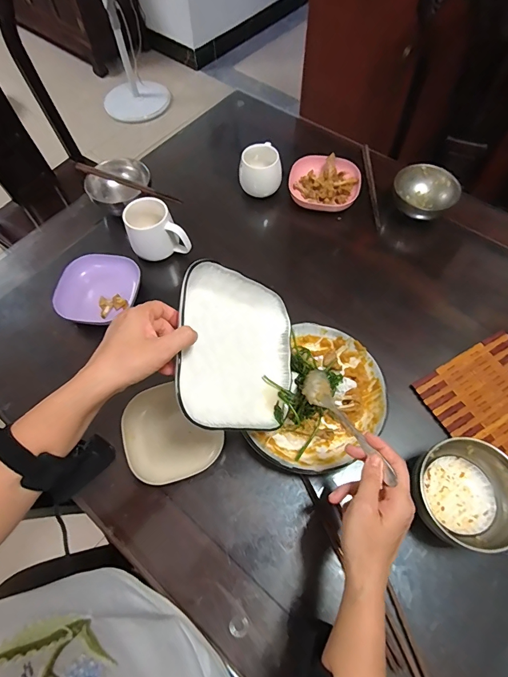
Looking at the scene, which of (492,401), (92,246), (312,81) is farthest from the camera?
(312,81)

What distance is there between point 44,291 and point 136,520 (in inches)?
18.02

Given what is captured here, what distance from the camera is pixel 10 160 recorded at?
4.382 ft

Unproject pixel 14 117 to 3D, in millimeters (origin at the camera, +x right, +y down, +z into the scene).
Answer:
(-804, -739, 1259)

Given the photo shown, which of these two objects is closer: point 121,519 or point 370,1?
point 121,519

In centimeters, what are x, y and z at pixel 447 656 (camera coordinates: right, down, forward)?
(23.3, 38.4, 45.5)

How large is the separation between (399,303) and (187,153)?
0.662 m

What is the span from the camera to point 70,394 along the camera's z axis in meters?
0.350

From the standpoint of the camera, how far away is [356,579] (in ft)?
1.130

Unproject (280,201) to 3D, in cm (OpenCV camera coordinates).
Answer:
(5.9, -31.0, 85.0)

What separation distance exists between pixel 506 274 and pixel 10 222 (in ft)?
5.126

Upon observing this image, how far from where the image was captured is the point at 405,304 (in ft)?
2.296

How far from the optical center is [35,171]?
143.0 cm

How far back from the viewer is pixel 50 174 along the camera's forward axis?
1475 mm

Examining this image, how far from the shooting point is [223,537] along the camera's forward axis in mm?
526

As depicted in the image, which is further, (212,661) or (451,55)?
(451,55)

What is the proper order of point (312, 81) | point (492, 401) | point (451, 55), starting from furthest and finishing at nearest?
point (312, 81), point (451, 55), point (492, 401)

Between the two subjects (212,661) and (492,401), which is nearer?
(212,661)

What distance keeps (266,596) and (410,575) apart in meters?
0.192

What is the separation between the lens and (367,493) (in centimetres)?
37.6

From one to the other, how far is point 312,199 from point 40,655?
0.789 meters

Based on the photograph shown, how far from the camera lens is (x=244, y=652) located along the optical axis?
0.468 meters

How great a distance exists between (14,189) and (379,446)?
162.5 cm
